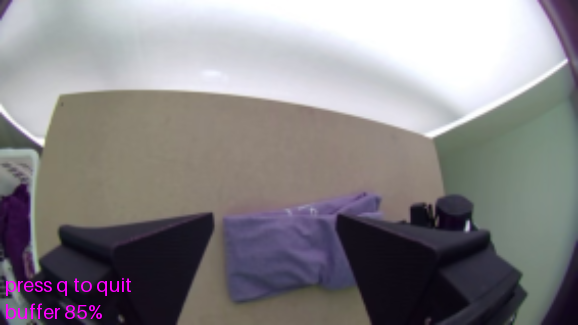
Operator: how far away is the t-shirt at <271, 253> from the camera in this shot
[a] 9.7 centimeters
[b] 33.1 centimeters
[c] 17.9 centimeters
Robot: [b] 33.1 centimeters
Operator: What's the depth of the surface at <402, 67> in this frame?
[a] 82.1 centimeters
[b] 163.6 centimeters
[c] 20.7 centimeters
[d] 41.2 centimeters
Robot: [d] 41.2 centimeters
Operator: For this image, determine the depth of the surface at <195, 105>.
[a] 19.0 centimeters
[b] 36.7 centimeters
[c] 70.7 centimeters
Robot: [b] 36.7 centimeters
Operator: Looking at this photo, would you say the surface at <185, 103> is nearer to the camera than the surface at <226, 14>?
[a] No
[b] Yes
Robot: [a] No
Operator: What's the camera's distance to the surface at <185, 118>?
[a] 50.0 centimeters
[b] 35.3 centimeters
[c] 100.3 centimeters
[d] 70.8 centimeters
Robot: [b] 35.3 centimeters
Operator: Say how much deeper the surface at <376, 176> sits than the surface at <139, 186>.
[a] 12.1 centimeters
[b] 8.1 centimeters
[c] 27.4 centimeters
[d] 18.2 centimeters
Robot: [d] 18.2 centimeters
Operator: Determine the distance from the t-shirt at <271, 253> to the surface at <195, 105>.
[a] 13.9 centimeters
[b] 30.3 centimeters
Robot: [b] 30.3 centimeters
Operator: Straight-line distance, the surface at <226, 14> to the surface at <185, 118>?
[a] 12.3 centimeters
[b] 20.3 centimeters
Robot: [b] 20.3 centimeters
